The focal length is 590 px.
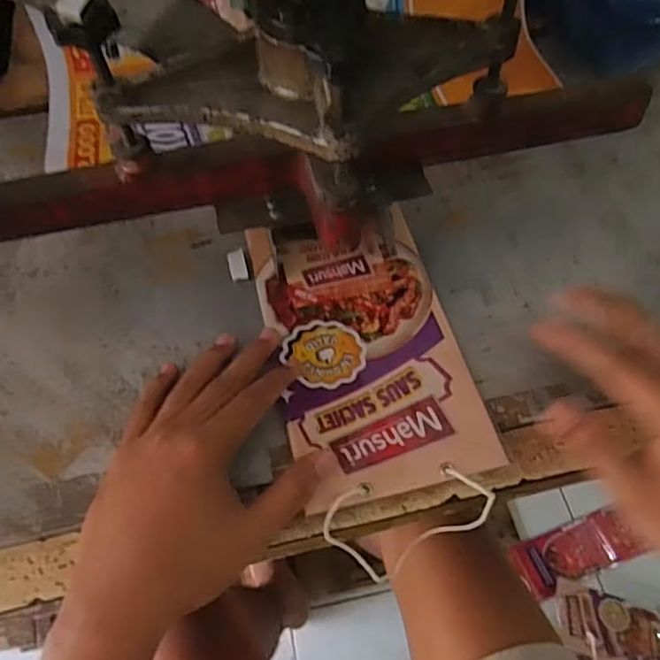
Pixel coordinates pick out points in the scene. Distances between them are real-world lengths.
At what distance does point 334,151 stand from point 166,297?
18.2 cm

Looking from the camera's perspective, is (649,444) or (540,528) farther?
(540,528)

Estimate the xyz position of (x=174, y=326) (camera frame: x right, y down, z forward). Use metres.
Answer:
(-0.110, -0.002, 0.421)

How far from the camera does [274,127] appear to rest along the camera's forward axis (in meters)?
0.333

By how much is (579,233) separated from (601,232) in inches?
0.64

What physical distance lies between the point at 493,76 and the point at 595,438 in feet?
0.796

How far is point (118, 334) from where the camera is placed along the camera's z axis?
41.6 cm

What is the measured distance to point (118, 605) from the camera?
11.44 inches

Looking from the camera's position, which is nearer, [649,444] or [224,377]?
[649,444]

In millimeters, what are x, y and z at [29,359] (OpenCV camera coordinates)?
(-206, 20, 407)

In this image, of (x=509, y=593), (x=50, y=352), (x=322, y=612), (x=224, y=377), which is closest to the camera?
(x=224, y=377)

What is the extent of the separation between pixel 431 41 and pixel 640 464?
270 mm

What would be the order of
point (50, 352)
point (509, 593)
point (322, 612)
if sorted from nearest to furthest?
1. point (50, 352)
2. point (509, 593)
3. point (322, 612)

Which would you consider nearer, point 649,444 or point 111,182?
point 649,444

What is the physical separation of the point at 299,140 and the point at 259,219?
11.4 centimetres

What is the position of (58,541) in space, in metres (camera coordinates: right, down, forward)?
(-0.158, 0.123, 0.345)

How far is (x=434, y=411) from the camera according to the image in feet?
1.236

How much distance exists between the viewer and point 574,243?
0.455m

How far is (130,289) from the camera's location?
440 millimetres

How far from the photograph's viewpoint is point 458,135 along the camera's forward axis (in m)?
0.417

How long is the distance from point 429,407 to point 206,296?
0.180 metres

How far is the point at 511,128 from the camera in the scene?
42.1 cm

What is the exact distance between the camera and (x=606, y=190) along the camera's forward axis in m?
0.484
